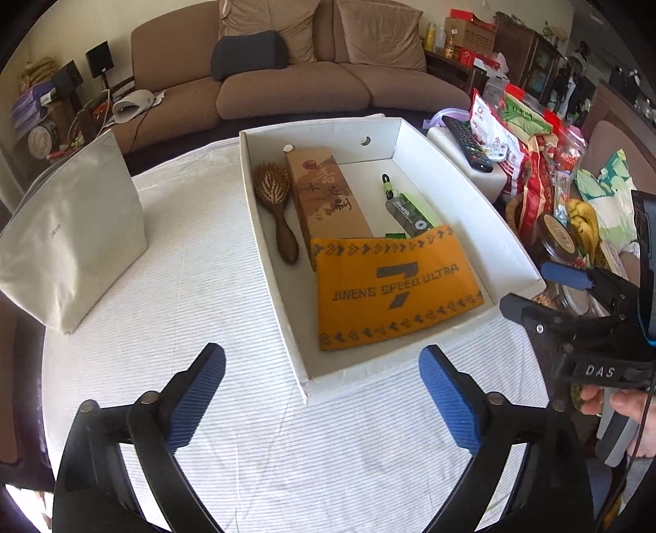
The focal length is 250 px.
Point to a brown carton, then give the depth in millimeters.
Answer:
(328, 197), 346 millimeters

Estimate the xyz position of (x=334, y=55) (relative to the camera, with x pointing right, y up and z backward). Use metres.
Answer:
(0.066, 1.228, -1.043)

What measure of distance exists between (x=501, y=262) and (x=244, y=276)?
360 millimetres

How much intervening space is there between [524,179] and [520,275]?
0.729ft

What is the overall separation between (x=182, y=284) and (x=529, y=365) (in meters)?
0.528

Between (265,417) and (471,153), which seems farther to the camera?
(471,153)

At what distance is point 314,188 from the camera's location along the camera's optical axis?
0.355 metres

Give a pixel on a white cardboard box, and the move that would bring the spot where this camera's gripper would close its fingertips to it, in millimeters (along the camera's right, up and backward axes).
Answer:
(320, 122), offset (-4, 292, -252)

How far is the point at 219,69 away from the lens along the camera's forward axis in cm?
86.5

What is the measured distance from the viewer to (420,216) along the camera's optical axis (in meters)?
0.369

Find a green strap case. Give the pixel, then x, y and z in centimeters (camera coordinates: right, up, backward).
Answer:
(410, 213), at (13.7, 9.1, -37.3)

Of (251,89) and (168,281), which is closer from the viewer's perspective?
(168,281)

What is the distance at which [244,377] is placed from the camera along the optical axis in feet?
0.861

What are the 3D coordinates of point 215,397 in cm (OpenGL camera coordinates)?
(-12.2, -14.4, -24.6)

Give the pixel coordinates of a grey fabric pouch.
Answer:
[74,229]

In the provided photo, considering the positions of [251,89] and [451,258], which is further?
[251,89]

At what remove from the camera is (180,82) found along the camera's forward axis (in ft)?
3.050

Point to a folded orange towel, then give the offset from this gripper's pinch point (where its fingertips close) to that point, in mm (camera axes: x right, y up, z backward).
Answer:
(393, 287), offset (88, 16, -175)

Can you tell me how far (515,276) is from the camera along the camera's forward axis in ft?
0.883

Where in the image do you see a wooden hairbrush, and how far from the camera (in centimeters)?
(272, 192), 38.1 centimeters

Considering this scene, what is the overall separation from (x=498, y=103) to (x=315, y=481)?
0.807 metres

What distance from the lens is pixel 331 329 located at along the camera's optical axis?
0.921ft

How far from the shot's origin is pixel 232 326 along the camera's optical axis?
29.3 cm
